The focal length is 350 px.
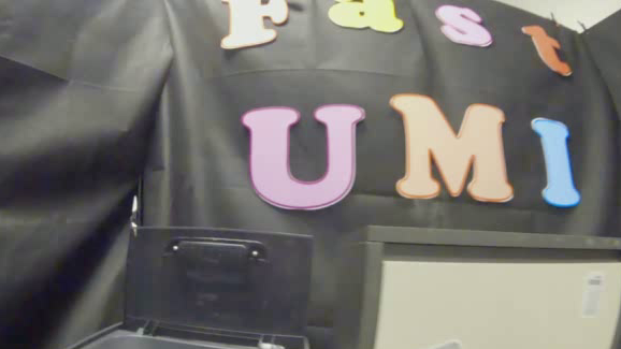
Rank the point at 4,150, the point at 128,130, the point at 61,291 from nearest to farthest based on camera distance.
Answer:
1. the point at 4,150
2. the point at 61,291
3. the point at 128,130

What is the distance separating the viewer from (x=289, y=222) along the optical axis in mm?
814

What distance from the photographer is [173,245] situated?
0.568 m

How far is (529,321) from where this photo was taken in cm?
26.7

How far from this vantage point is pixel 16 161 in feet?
1.495

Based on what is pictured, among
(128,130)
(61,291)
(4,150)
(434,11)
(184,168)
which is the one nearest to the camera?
(4,150)

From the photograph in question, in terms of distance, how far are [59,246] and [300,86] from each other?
2.329ft

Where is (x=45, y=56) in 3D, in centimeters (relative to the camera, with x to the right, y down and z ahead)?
(-51.0, -32.1, 53.9)

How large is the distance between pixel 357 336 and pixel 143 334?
17.30 inches

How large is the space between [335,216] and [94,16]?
83.2cm

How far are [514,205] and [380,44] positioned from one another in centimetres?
59.3

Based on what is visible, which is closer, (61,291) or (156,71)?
(61,291)

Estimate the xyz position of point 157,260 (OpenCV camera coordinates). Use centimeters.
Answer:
(-27.1, 16.9, 56.3)

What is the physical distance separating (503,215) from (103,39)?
109.2 centimetres

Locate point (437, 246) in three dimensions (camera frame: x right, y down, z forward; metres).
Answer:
(0.111, 0.065, 0.284)

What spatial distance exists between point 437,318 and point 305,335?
13.02 inches

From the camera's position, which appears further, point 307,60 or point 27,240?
point 307,60

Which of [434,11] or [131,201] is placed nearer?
[131,201]

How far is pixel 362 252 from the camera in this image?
0.302 meters

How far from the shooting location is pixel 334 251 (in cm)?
79.0

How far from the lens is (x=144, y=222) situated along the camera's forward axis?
2.536ft

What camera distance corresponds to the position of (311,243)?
0.567 meters

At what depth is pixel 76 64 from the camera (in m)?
0.625
